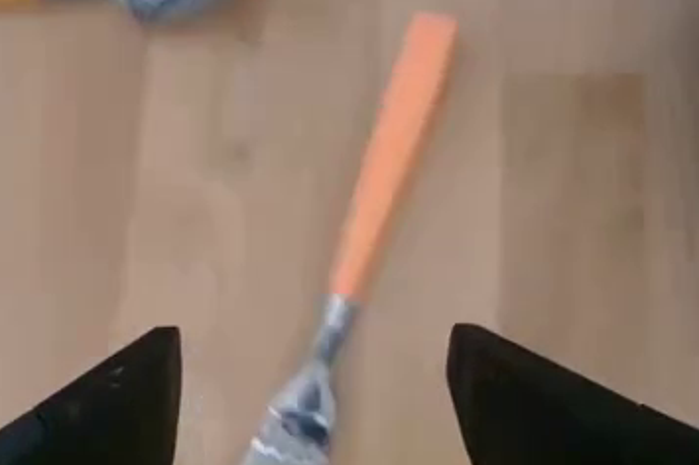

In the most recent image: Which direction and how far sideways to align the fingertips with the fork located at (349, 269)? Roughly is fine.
2 cm to the right
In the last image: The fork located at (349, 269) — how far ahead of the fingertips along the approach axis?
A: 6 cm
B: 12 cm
B
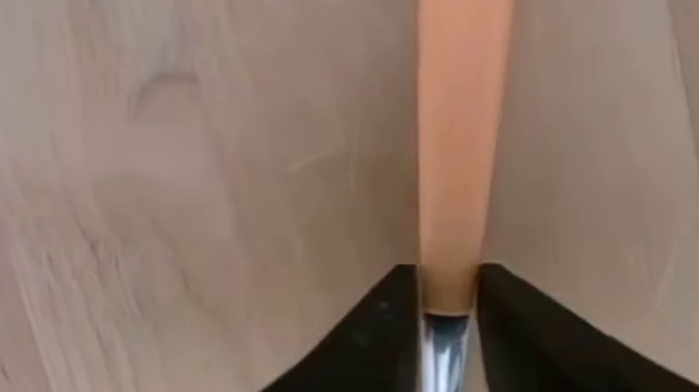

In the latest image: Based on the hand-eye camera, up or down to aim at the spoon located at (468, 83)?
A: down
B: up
B
